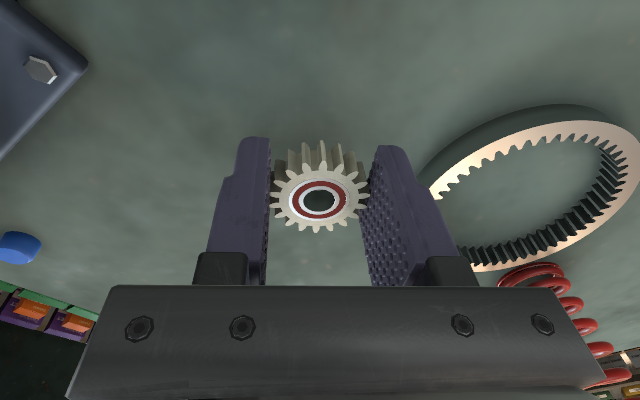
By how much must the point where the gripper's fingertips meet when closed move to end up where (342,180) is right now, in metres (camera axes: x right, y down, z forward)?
(0.009, 0.001, -0.011)

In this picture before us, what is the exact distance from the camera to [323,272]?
0.788 feet

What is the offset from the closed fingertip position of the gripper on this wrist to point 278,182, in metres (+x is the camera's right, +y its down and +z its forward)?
(-0.015, 0.002, -0.012)

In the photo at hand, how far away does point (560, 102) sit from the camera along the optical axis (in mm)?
149

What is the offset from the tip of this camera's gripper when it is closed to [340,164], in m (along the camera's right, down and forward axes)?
(0.008, -0.004, -0.016)

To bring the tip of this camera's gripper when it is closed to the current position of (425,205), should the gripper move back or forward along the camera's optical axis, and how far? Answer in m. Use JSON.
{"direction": "back", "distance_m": 0.033}

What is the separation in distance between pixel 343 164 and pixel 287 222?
3.7 centimetres

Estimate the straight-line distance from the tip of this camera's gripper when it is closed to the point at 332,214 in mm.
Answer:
15

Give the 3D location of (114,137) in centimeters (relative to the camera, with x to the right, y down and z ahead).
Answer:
(-9.3, -2.8, 14.8)

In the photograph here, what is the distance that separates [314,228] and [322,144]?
38 mm

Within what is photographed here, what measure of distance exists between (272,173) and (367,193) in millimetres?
38

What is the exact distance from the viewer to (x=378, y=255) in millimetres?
113

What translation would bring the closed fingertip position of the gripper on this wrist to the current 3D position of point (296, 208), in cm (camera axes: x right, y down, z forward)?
(-0.9, 1.2, -0.2)

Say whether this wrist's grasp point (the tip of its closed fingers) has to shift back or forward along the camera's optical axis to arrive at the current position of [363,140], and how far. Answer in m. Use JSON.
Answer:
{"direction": "forward", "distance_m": 0.027}

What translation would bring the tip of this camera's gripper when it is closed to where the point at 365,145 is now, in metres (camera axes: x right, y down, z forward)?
(0.023, -0.018, 0.029)

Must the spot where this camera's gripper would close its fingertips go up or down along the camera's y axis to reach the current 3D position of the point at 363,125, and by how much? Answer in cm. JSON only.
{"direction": "up", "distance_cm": 2.6}

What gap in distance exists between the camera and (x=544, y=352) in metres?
0.064

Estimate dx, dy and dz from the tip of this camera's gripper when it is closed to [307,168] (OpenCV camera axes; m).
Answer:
(-0.004, -0.003, -0.016)

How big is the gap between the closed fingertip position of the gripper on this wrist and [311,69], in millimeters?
44

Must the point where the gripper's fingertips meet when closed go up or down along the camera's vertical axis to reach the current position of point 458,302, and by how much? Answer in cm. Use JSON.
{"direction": "down", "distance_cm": 3.0}
